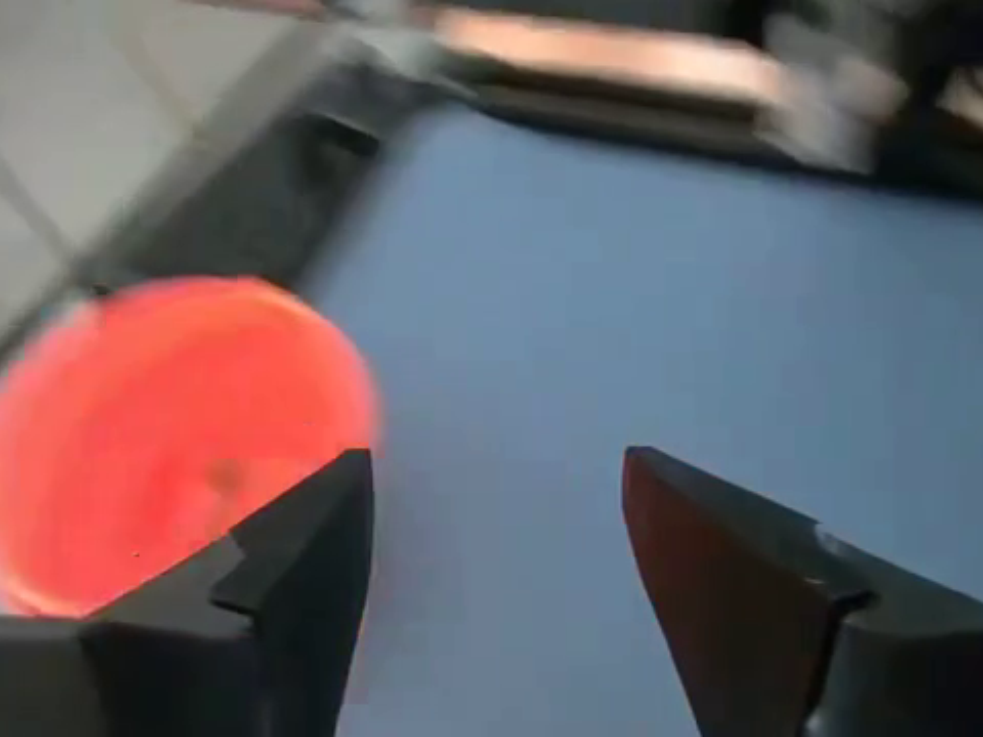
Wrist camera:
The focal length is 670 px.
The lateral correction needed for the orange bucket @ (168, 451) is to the left.
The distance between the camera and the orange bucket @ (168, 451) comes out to 32.6 centimeters.
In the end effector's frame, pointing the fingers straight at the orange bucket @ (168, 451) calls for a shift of 14.4 centimeters to the left and 9.1 centimeters down.
